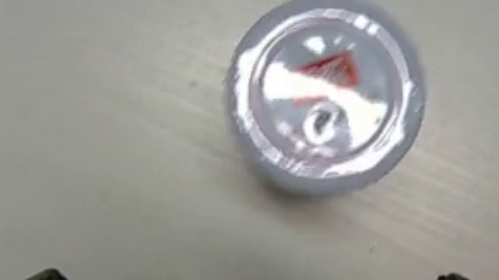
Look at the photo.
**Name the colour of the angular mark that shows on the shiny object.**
The angular mark is red.

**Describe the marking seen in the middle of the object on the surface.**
There is an angular marking there, partly hidden by glare.

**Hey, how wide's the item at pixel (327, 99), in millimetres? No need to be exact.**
Around 59 millimeters across.

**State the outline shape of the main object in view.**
It is round.

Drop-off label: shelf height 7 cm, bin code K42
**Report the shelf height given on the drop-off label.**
The shelf height is 7 cm.

